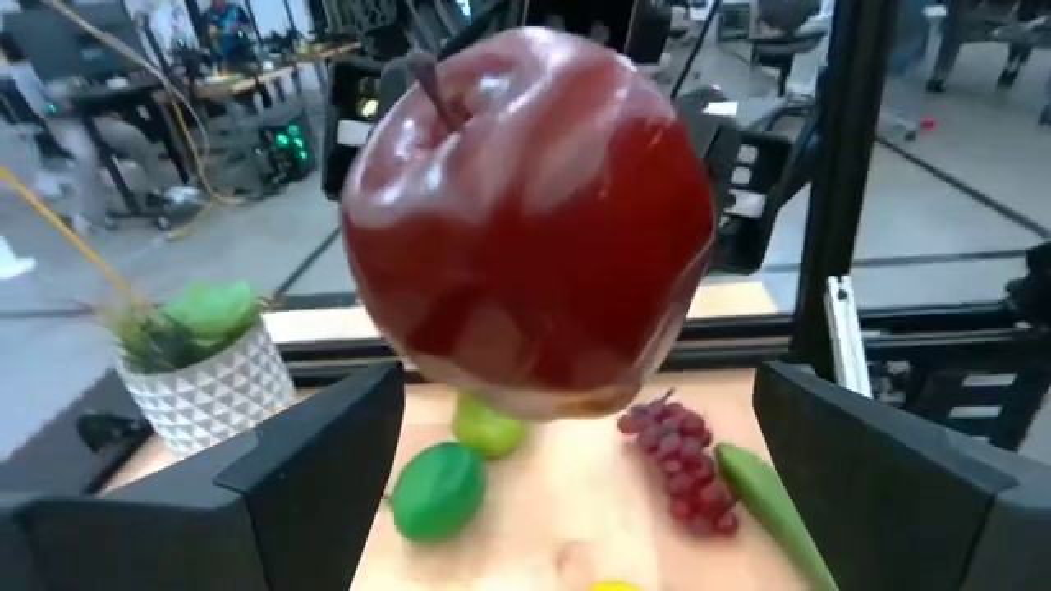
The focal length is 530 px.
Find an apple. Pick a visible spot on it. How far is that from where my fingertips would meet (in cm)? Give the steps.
Where the fingertips would meet: pixel (578, 393), depth ≈ 11.0 cm
Apple: pixel (526, 214), depth ≈ 8.8 cm
Ahead = object depth − fingertip depth = 8.8 − 11.0 = -2.2 cm
Right of the fingertips ≈ -1.1 cm
Down from the fingertips ≈ -3.3 cm
Distance = √(ahead² + right² + down²) = √((-2.2)² + (-1.1)² + (-3.3)²) = 4.1 cm
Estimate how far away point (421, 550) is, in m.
0.425
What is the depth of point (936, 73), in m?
4.346
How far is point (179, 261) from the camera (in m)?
3.366
